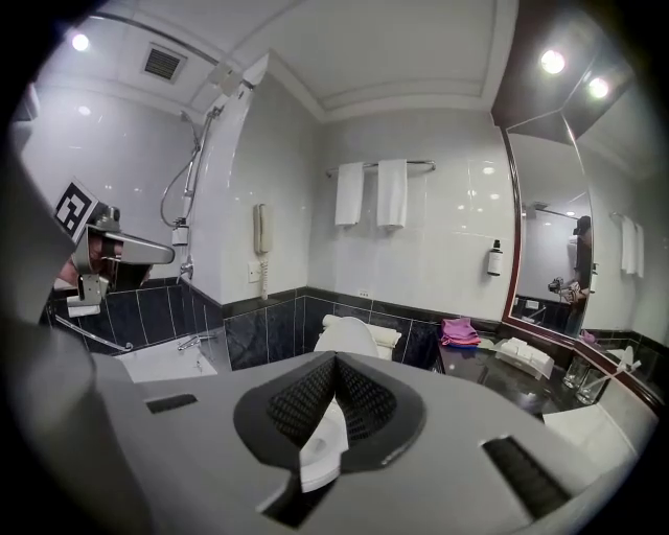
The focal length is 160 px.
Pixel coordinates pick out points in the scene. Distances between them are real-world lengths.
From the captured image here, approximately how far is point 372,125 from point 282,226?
0.849 meters

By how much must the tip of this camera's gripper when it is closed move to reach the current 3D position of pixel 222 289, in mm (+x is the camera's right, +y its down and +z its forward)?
(-446, 25, 444)

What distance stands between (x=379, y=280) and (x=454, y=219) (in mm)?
490

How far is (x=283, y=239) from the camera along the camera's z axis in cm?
82.4

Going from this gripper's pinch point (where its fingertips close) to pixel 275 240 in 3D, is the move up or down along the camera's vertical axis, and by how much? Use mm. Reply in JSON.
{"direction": "up", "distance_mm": 205}

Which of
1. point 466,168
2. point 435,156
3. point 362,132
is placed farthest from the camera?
point 362,132

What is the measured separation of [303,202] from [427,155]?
0.755 metres

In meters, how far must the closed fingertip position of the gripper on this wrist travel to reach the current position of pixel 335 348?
0.713

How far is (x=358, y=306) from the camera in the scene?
900 mm

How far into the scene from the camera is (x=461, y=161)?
1.925 ft

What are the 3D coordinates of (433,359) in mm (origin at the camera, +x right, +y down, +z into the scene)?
(456, 417, 609)

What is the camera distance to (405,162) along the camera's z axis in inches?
25.66

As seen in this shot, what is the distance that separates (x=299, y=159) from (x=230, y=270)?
28.79 inches

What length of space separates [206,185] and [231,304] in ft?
2.007

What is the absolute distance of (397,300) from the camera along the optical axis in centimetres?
79.7

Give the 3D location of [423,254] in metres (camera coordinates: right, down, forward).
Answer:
(0.441, -0.080, 0.724)

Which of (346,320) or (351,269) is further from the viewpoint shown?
(351,269)

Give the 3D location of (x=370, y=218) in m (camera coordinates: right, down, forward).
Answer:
(0.193, -0.284, 0.833)

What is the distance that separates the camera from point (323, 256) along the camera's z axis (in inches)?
38.69

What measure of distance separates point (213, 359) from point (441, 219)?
143.8 cm

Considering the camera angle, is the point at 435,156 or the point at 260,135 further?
the point at 435,156

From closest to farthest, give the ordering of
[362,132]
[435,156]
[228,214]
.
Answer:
[228,214], [435,156], [362,132]

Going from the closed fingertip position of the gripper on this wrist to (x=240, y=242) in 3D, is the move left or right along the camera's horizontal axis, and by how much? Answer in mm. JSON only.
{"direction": "left", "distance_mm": 390}

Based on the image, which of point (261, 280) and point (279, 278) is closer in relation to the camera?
point (261, 280)

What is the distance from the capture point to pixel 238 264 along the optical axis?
0.606m

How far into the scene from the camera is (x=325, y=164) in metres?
0.937

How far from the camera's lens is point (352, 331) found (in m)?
0.716
